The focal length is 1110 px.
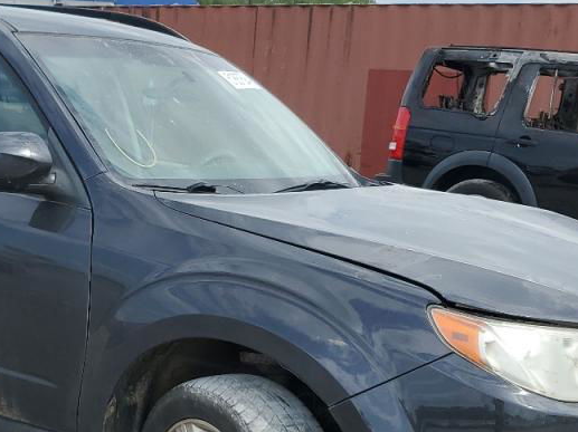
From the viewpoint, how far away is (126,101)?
3.81 meters

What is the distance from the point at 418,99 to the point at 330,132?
4868mm

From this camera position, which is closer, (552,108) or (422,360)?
(422,360)

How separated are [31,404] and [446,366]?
54.0 inches

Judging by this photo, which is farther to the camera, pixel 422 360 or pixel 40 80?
pixel 40 80

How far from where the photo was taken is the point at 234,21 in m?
16.5

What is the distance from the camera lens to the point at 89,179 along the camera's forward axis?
3426 millimetres

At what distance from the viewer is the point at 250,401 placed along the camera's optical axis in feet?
9.88

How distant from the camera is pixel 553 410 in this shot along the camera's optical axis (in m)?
2.83

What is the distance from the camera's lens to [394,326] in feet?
9.50

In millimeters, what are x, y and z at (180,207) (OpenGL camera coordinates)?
(-323, 27, -3317)

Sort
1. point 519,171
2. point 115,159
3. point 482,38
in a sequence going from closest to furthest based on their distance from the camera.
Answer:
point 115,159, point 519,171, point 482,38

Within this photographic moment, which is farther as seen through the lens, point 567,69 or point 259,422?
point 567,69

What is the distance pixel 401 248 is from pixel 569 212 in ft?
23.2

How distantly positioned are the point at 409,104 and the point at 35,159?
24.7 feet

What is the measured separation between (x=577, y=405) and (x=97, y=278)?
139cm

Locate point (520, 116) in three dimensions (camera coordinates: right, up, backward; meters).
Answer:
(1.97, 0.84, -10.13)

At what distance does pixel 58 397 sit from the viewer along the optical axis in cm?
338

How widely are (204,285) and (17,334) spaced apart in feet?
2.38

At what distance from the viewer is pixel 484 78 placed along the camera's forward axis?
33.9 feet

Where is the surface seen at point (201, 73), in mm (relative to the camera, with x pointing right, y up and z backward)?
(-333, 538, -4261)

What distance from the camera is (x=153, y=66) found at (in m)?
4.10

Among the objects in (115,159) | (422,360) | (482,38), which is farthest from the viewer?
(482,38)
